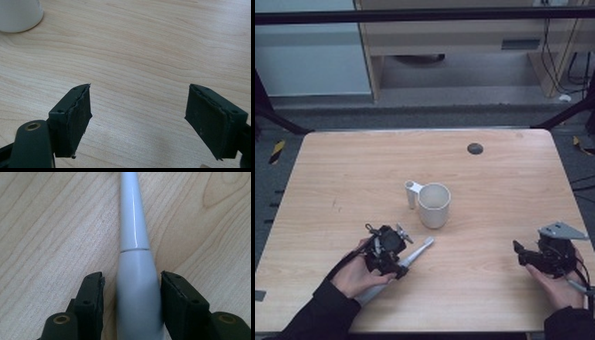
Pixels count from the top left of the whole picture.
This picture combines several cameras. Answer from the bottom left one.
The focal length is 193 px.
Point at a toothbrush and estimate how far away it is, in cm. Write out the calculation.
Location: (138, 304)
Edges: (117, 278), (157, 275)
Size in the image = sqrt((157 - 117)^2 + (278 - 275)^2) = 40 px
Physical size: about 1.8 cm
Distance = focal length * physical size / size in the image = 193 * 1.8 / 40 = 8.7 cm
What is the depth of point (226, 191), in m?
0.11
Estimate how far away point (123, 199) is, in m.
0.09
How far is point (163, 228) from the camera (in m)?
0.11
